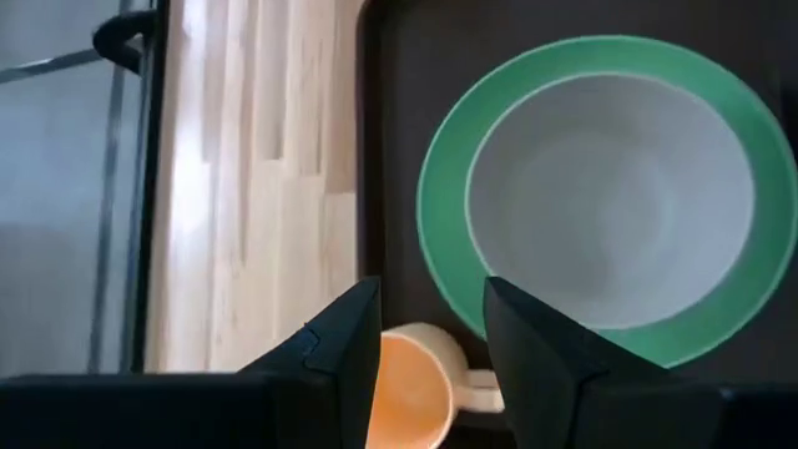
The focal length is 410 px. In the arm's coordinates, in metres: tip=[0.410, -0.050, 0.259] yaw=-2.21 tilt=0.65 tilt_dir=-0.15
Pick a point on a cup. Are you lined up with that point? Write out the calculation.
Cup: pixel (430, 387)
Going straight down, the gripper lands at: (516, 310)
Gap right in the picture ≈ -0.061 m
Gap up in the picture ≈ -0.055 m
Picture right, in the arm's axes = (cos(yaw), sin(yaw)) = (cos(-2.21), sin(-2.21)) = (-0.597, -0.803)
Picture up, in the arm's axes = (-sin(yaw), cos(yaw)) = (0.803, -0.597)
Move = gap right · picture right + gap up · picture up = -0.061 · (-0.597, -0.803) + (-0.055) · (0.803, -0.597) = (-0.008, 0.082) m
Goal = tip + move = (0.410, -0.050) + (-0.008, 0.082) = (0.402, 0.032) m
Length of the move = √((-0.008)² + 0.082²) = 0.082 m
Lined up (within 0.02 m)? 0.082 ≥ 0.02, so no
